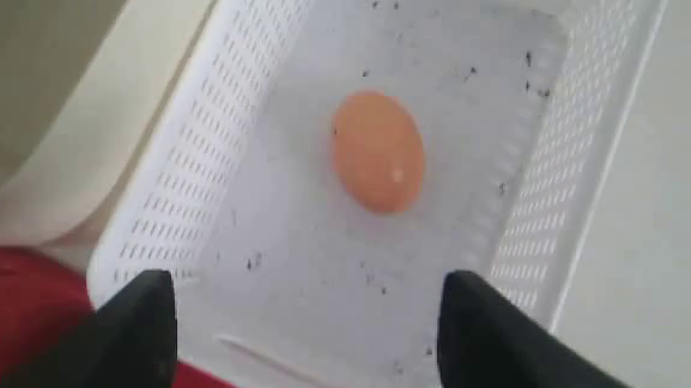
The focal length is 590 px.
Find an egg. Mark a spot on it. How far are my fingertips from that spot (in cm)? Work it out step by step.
Where the fingertips would meet: pixel (302, 305), depth ≈ 12.0 cm
Egg: pixel (379, 152), depth ≈ 28.1 cm
Forward = object depth − fingertip depth = 28.1 − 12.0 = 16.1 cm
Right of the fingertips ≈ 3.6 cm
Down from the fingertips ≈ -3.0 cm
Straight-line distance = √(forward² + right² + down²) = √(16.1² + 3.6² + (-3.0)²) = 16.8 cm
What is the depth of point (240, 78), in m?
0.255
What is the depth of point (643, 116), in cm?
27.8
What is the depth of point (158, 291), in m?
0.105
